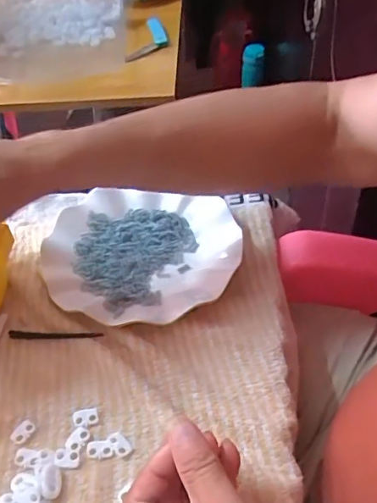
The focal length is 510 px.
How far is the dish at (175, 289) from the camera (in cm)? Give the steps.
Edges: (40, 255), (243, 255)
Actual span ≈ 19.3 cm
Apparent span = 243 - 40 = 203 px
Depth = focal length · actual span / apparent span = 510 · 19.3 / 203 = 48.5 cm
